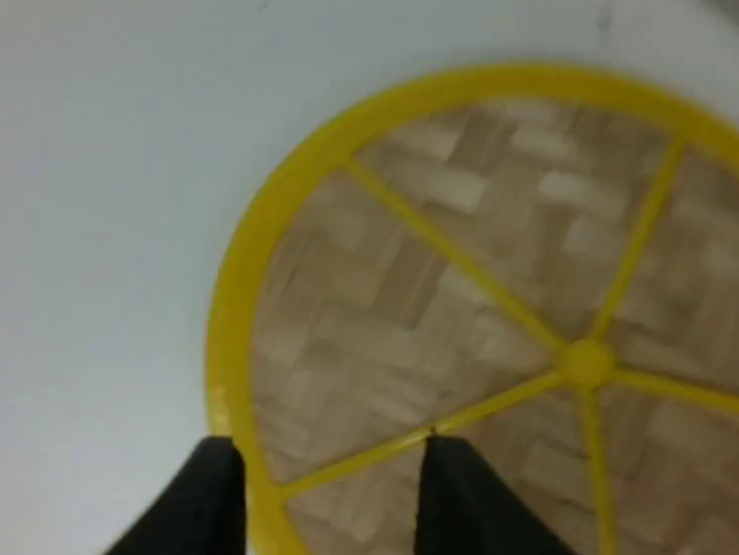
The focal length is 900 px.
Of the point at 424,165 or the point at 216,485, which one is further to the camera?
the point at 424,165

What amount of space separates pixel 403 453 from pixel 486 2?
17.3 centimetres

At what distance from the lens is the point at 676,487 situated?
10.54 inches

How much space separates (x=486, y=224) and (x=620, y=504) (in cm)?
9.2

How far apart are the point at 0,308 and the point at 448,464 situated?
22.8 centimetres

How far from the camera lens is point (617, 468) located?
0.267 metres

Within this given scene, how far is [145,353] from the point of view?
29.3cm

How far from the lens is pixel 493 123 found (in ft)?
1.015

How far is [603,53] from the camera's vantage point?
13.28 inches

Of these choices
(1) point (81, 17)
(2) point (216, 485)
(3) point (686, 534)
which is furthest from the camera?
(1) point (81, 17)

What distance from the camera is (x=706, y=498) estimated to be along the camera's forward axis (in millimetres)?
268

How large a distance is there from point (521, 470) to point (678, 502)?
0.045m

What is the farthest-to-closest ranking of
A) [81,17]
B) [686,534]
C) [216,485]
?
[81,17]
[686,534]
[216,485]

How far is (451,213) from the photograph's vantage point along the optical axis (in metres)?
0.292

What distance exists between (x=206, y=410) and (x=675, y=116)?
188mm

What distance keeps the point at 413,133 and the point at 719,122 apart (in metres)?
0.107

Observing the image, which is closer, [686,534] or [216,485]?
[216,485]

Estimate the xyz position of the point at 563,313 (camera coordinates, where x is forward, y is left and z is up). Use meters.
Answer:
(0.279, -0.059, -0.011)

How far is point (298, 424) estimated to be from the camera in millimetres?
273

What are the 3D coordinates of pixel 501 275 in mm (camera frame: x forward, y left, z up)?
(283, -41, 0)

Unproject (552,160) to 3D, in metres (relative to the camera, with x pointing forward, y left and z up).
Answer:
(0.303, -0.060, 0.039)

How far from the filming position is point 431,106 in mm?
313

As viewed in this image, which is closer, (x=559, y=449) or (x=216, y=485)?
(x=216, y=485)
